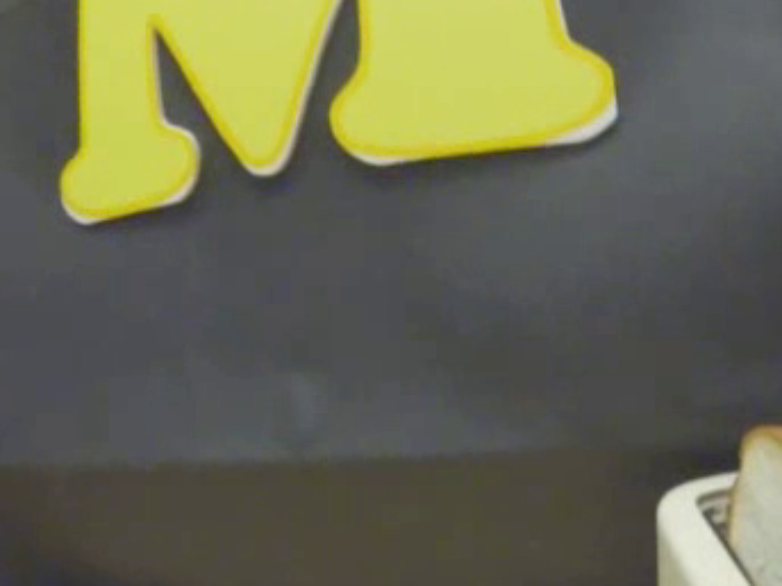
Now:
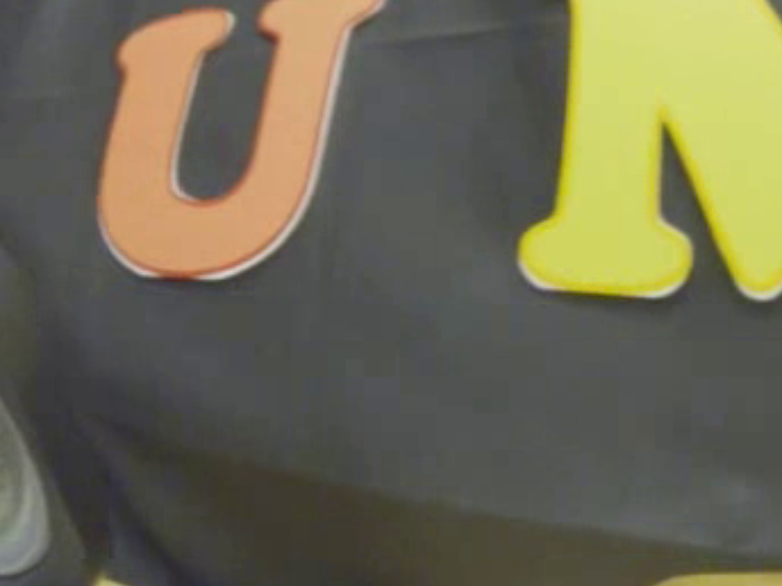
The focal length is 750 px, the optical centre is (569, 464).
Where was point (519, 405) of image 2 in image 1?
[87, 347]
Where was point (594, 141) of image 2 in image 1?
[101, 67]
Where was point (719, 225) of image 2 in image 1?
[216, 111]
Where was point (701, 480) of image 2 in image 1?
[260, 384]
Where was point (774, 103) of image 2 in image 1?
out of view
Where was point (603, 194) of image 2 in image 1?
[114, 114]
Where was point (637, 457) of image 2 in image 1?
[196, 374]
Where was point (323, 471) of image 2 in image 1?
out of view
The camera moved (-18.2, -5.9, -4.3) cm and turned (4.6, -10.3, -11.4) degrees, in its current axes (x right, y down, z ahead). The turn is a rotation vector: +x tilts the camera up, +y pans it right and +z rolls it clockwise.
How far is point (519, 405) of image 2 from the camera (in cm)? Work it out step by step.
In image 1: (87, 347)
Lens distortion: too large to triangulate
Depth ≈ 50.8 cm
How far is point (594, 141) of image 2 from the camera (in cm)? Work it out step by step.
In image 1: (101, 67)
Lens distortion: too large to triangulate
Depth ≈ 44.2 cm
